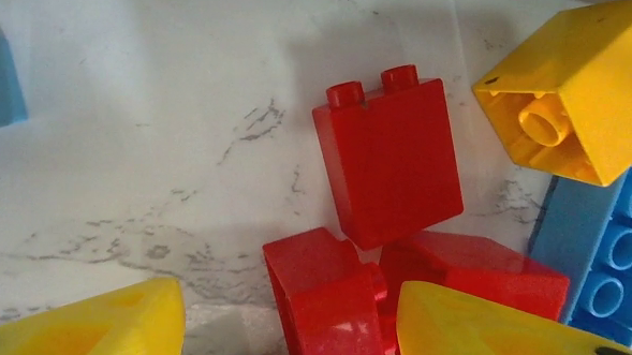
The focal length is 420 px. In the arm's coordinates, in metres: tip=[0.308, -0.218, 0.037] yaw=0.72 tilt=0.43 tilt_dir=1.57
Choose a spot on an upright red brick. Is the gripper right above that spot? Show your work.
Upright red brick: at (387, 162)
Going straight down, the gripper lands at: (291, 301)
Gap right in the image ≈ 0.029 m
Gap up in the image ≈ 0.030 m
Image right, in the arm's axes = (cos(yaw), sin(yaw)) = (cos(0.72), sin(0.72)) = (0.752, 0.659)
Image up, in the arm's axes = (-sin(yaw), cos(yaw)) = (-0.659, 0.752)
Move = gap right × image right + gap up × image up = 0.029 × (0.752, 0.659) + 0.030 × (-0.659, 0.752) = (0.002, 0.042) m
Target = tip + move = (0.308, -0.218) + (0.002, 0.042) = (0.310, -0.176) m
Length of the move = √(0.002² + 0.042²) = 0.042 m
Lined up (within 0.02 m)? 0.042 ≥ 0.02, so no
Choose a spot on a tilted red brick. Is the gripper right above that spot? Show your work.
Tilted red brick: at (332, 334)
Going straight down, the gripper lands at: (291, 301)
Gap right in the image ≈ 0.008 m
Gap up in the image ≈ -0.007 m
Image right, in the arm's axes = (cos(yaw), sin(yaw)) = (cos(0.72), sin(0.72)) = (0.752, 0.659)
Image up, in the arm's axes = (-sin(yaw), cos(yaw)) = (-0.659, 0.752)
Move = gap right × image right + gap up × image up = 0.008 × (0.752, 0.659) + (-0.007) × (-0.659, 0.752) = (0.011, 0.000) m
Target = tip + move = (0.308, -0.218) + (0.011, 0.000) = (0.319, -0.218) m
Length of the move = √(0.011² + 0.000²) = 0.011 m
Lined up (within 0.02 m)? 0.011 < 0.02, so yes
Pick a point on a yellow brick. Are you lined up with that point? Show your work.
Yellow brick: at (562, 103)
Going straight down, the gripper lands at: (291, 301)
Gap right in the image ≈ 0.064 m
Gap up in the image ≈ 0.045 m
Image right, in the arm's axes = (cos(yaw), sin(yaw)) = (cos(0.72), sin(0.72)) = (0.752, 0.659)
Image up, in the arm's axes = (-sin(yaw), cos(yaw)) = (-0.659, 0.752)
Move = gap right × image right + gap up × image up = 0.064 × (0.752, 0.659) + 0.045 × (-0.659, 0.752) = (0.018, 0.076) m
Target = tip + move = (0.308, -0.218) + (0.018, 0.076) = (0.326, -0.142) m
Length of the move = √(0.018² + 0.076²) = 0.078 m
Lined up (within 0.02 m)? 0.078 ≥ 0.02, so no
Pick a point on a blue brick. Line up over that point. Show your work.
Blue brick: at (600, 259)
Going straight down, the gripper lands at: (291, 301)
Gap right in the image ≈ 0.100 m
Gap up in the image ≈ -0.003 m
Image right, in the arm's axes = (cos(yaw), sin(yaw)) = (cos(0.72), sin(0.72)) = (0.752, 0.659)
Image up, in the arm's axes = (-sin(yaw), cos(yaw)) = (-0.659, 0.752)
Move = gap right × image right + gap up × image up = 0.100 × (0.752, 0.659) + (-0.003) × (-0.659, 0.752) = (0.077, 0.064) m
Target = tip + move = (0.308, -0.218) + (0.077, 0.064) = (0.385, -0.154) m
Length of the move = √(0.077² + 0.064²) = 0.100 m
Already lined up (within 0.02 m)? 0.100 ≥ 0.02, so no
